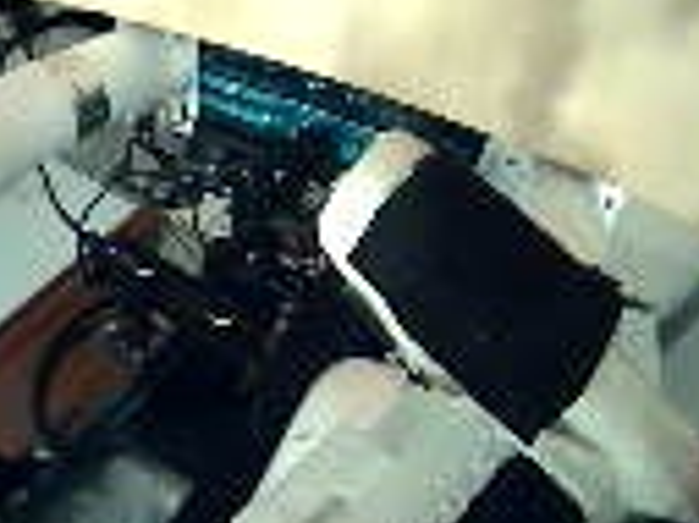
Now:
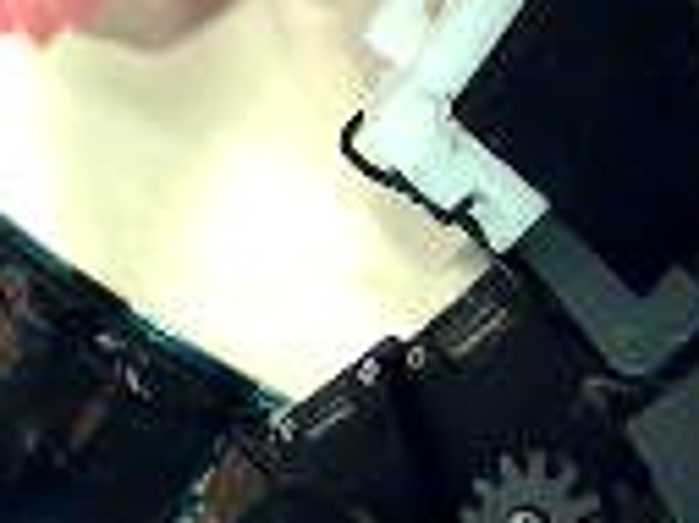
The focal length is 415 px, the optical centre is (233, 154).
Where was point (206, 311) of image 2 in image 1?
[422, 65]
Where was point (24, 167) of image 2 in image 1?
[300, 9]
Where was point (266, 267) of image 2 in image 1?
[454, 13]
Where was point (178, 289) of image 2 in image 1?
[404, 54]
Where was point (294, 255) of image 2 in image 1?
[467, 0]
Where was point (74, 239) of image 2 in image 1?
[332, 49]
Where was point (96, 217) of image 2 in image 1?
[351, 23]
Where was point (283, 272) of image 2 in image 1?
[463, 13]
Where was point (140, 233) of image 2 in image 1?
[380, 22]
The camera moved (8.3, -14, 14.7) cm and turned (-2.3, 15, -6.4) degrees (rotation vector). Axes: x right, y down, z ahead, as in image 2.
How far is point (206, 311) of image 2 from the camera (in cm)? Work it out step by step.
Match in image 1: (422, 65)
Lens distortion: too large to triangulate
Estimated depth: about 17.9 cm
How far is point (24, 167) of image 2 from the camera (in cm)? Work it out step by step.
Match in image 1: (300, 9)
Lens distortion: too large to triangulate
Estimated depth: about 18.9 cm
